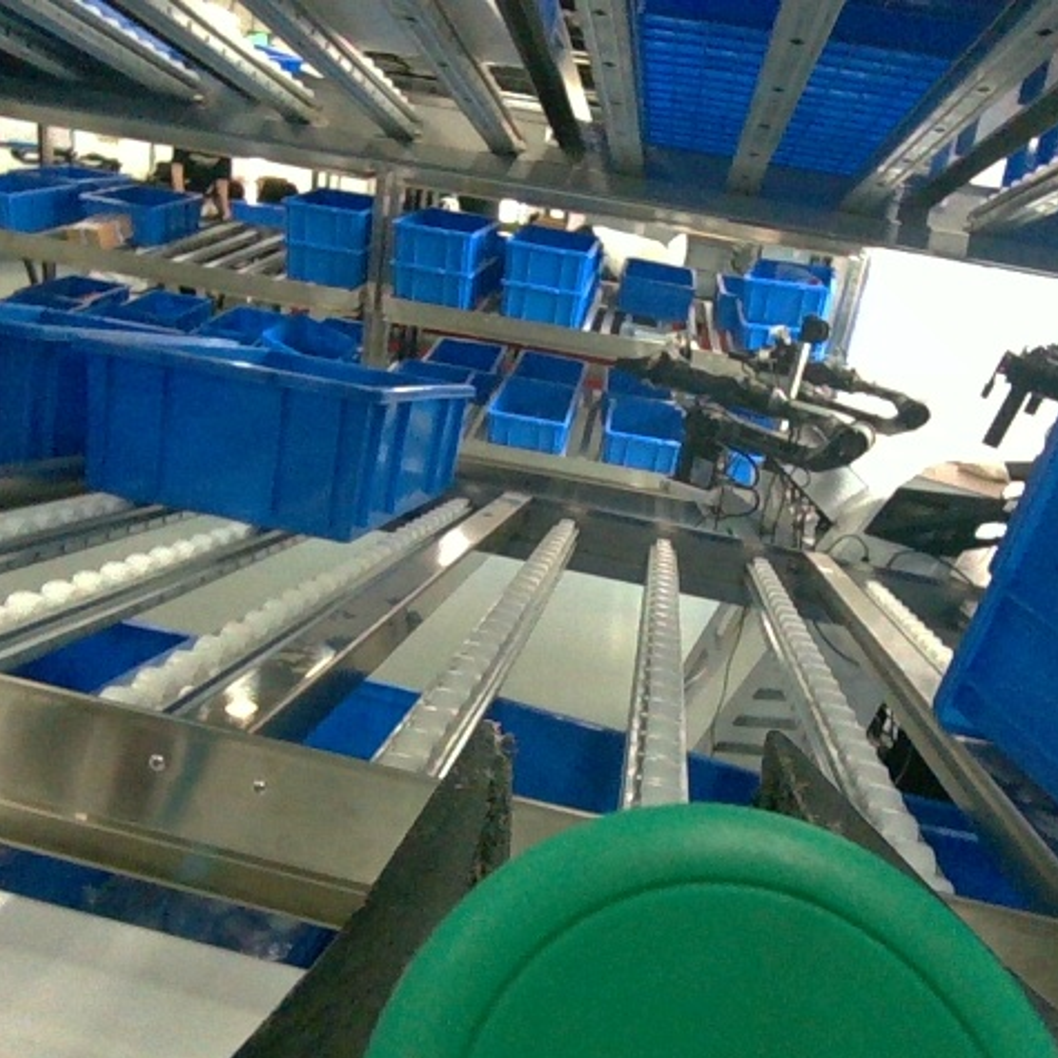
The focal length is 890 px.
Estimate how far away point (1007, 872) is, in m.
0.501
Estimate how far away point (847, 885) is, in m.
0.066
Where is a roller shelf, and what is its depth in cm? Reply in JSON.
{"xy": [488, 647], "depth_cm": 71.1}
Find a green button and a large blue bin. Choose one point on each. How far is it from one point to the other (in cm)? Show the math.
Green button: at (709, 947), depth ≈ 6.1 cm
Large blue bin: at (266, 435), depth ≈ 90.0 cm
Offset in the image plane ≈ 33.0 cm
Depth offset = 90.0 − 6.1 = 83.9 cm
Distance = √(offset in the image plane² + depth offset²) = √(33.0² + 83.9²) = 90.2 cm
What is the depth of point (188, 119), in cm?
118.7
